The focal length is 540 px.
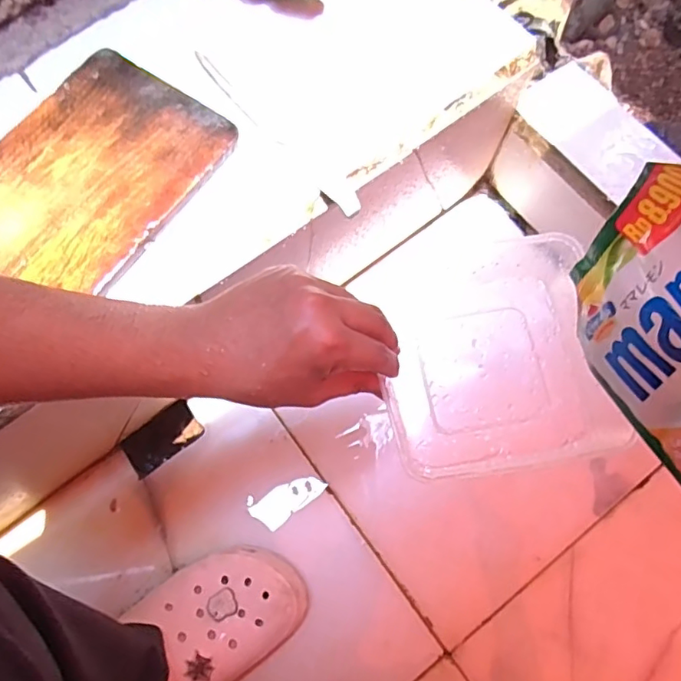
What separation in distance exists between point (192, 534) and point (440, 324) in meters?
0.350

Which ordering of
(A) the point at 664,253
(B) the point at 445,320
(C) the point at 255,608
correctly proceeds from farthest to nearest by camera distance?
(C) the point at 255,608 → (B) the point at 445,320 → (A) the point at 664,253

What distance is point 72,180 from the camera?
17.59 inches

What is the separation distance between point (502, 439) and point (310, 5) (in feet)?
1.447

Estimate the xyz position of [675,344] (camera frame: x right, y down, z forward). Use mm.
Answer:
(178, 2, 284)

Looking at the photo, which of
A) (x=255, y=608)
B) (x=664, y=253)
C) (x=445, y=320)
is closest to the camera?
(x=664, y=253)

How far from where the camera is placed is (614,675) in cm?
51.5

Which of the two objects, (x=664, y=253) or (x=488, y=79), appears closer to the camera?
(x=664, y=253)

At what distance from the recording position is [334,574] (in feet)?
1.809

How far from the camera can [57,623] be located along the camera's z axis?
28.8cm

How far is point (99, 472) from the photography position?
0.580m

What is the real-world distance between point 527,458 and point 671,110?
67.4 cm

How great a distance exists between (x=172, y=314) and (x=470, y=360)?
223 mm

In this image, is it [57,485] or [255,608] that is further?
[57,485]

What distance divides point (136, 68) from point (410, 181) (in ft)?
0.892

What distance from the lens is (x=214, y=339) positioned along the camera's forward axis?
0.311 meters

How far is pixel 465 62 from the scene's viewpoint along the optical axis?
1.653 feet

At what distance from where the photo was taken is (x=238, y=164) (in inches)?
18.38

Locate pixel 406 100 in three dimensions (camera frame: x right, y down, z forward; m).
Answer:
(0.062, -0.225, 0.502)

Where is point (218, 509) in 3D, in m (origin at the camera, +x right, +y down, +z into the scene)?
(-0.131, 0.181, 0.573)

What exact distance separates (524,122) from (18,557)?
701 millimetres

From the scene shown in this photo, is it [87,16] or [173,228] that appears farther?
[87,16]

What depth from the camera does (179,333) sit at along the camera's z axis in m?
0.300
